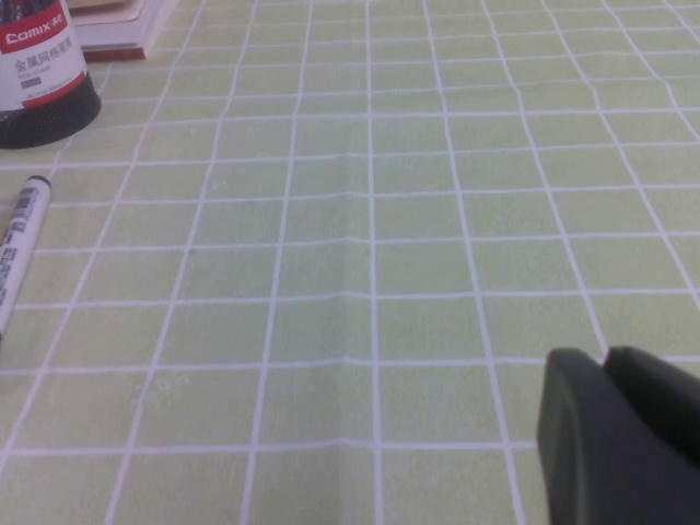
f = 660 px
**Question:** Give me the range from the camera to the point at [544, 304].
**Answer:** around 0.294 m

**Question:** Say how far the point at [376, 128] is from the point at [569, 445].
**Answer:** around 0.331 m

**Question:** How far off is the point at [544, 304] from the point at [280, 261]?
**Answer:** around 0.126 m

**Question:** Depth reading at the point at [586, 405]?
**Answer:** around 0.092 m

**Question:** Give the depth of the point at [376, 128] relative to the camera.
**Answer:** around 0.411 m

